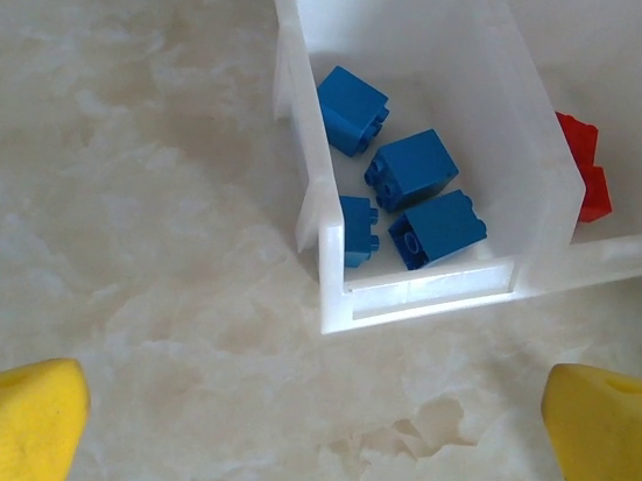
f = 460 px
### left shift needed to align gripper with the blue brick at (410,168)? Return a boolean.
False

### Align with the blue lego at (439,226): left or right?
right

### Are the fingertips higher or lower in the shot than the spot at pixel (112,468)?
Higher

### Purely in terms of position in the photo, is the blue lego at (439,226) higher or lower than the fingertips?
Higher

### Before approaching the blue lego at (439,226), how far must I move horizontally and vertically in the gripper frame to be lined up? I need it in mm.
right by 68 / down by 42

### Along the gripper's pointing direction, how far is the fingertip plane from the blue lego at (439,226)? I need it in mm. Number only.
155

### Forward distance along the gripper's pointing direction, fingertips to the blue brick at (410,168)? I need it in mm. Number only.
179

